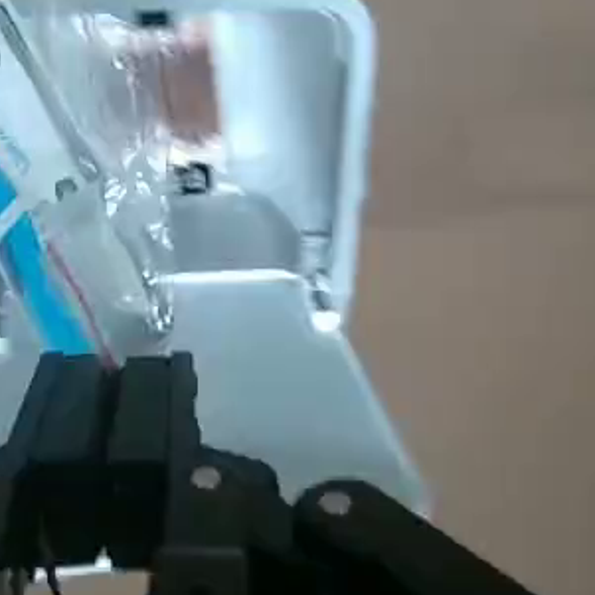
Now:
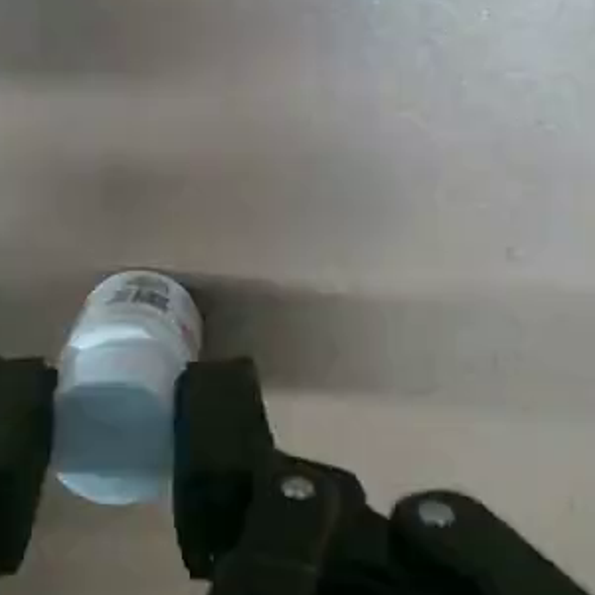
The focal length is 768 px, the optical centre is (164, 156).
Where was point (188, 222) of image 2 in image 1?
out of view
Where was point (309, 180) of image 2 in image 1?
out of view
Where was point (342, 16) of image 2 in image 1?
out of view
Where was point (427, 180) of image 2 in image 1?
out of view
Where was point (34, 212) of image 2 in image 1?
out of view
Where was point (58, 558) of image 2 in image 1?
out of view
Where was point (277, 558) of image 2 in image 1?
on the gripper
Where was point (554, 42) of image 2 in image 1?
out of view
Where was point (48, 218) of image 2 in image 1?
out of view
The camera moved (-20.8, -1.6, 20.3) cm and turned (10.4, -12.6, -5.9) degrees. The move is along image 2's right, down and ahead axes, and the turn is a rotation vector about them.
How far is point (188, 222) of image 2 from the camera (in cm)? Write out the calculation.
In image 1: out of view, so can't triangulate
Estimated depth ≈ 19.7 cm
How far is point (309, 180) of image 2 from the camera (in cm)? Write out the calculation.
In image 1: out of view, so can't triangulate
Estimated depth ≈ 19.0 cm
